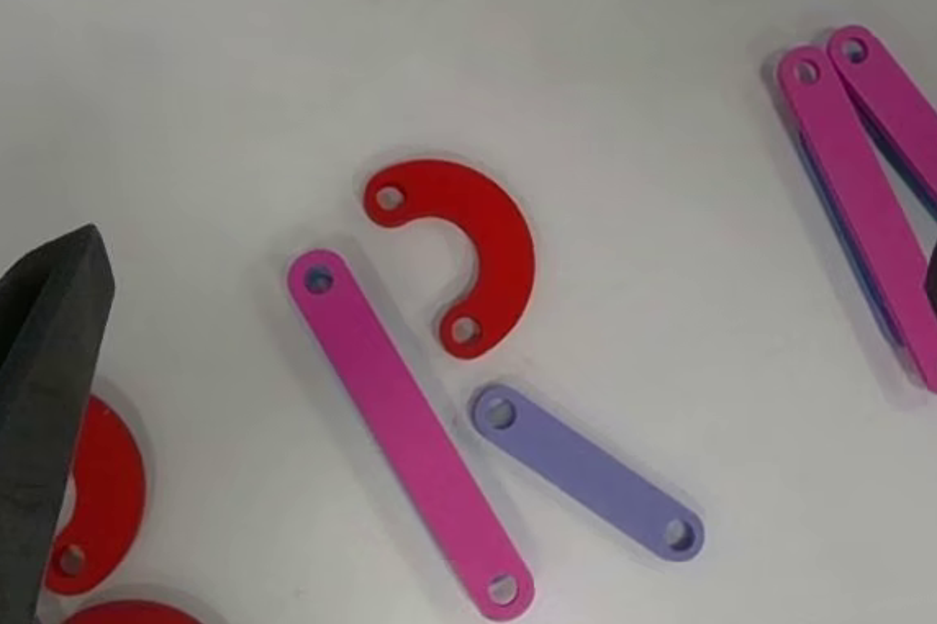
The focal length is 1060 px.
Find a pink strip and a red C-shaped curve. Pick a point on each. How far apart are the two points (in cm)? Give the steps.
Pink strip: at (328, 293), depth ≈ 33.6 cm
Red C-shaped curve: at (430, 187), depth ≈ 35.4 cm
Difference in the image plane ≈ 4.8 cm
Depth difference = 35.4 − 33.6 = 1.8 cm
Straight-line distance = √(difference in the image plane² + depth difference²) = √(4.8² + 1.8²) = 5.1 cm
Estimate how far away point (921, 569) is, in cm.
35.9
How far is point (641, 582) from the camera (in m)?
0.35
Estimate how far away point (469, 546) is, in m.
0.33
